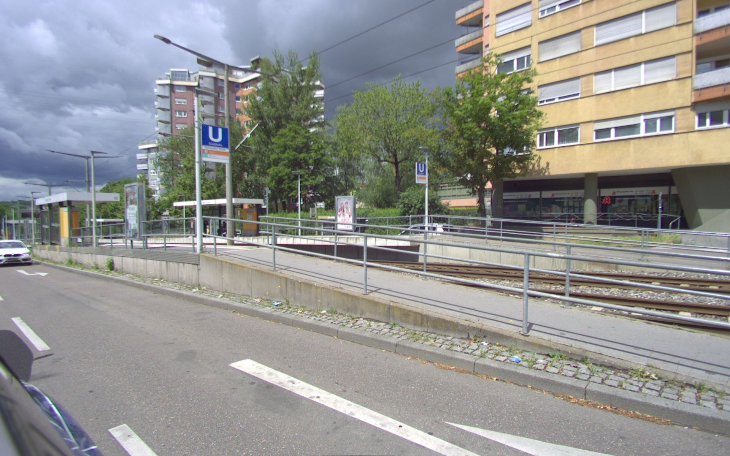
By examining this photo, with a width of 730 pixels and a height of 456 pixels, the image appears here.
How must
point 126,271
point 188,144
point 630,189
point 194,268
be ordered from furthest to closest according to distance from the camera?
point 188,144 > point 630,189 > point 126,271 > point 194,268

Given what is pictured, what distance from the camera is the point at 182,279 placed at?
32.6 ft

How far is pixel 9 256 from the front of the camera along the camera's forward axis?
68.1 feet

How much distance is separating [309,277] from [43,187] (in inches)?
2854

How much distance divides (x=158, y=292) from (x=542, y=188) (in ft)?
87.2

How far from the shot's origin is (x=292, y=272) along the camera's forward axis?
7.40m

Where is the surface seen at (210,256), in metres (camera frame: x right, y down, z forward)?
(-3.50, 0.68, 8.91)

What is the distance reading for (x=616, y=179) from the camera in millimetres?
25324

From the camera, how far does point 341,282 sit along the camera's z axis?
6556 mm

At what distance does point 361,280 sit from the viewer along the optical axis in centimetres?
673

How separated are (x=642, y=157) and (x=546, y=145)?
5.38m

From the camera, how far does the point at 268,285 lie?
7.22 metres

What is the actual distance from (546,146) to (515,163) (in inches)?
84.5

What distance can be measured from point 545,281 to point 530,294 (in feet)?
7.02

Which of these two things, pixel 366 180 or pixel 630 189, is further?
pixel 366 180

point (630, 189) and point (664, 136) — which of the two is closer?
point (664, 136)

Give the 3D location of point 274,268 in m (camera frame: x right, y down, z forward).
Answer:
(-1.66, 0.78, 7.39)

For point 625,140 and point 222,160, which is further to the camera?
point 625,140

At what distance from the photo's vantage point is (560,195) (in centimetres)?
2726

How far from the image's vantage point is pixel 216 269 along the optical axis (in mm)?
8576

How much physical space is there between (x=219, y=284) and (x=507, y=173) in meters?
22.8

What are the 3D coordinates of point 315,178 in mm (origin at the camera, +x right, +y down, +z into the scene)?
(-5738, -6174, 49434)

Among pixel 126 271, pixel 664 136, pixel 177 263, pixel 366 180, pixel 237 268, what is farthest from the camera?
pixel 366 180
